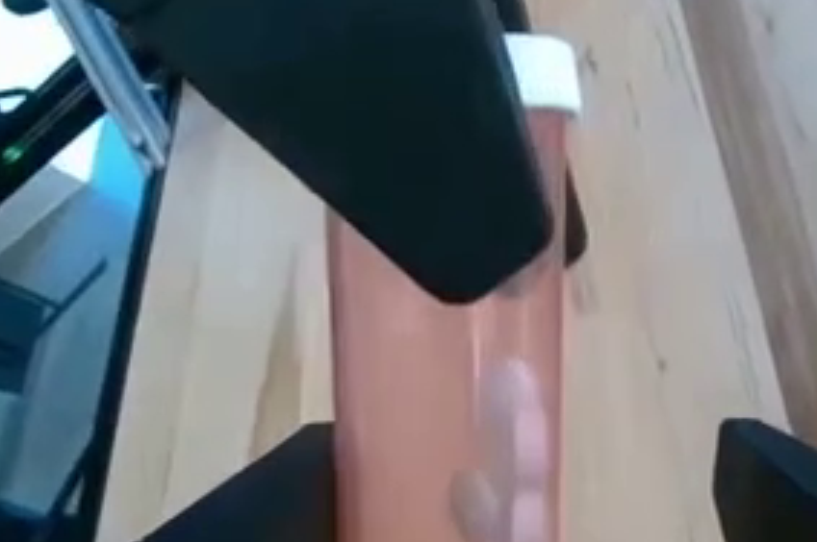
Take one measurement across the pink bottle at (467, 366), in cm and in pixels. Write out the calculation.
Actual size ≈ 2.3 cm
Edges: (336, 362), (561, 370)
Size in the image = √((561 − 336)² + (370 − 362)²) = 225 px
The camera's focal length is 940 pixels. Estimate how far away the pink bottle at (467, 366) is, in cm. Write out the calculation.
Depth = focal length × actual size ÷ size in the image = 940 × 2.3 ÷ 225 = 9.6 cm
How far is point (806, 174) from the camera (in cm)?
25.8
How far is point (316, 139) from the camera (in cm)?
8.3
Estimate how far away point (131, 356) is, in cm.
47.3
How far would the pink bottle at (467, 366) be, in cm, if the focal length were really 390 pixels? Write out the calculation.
Depth = focal length × actual size ÷ size in the image = 390 × 2.3 ÷ 225 = 4.0 cm
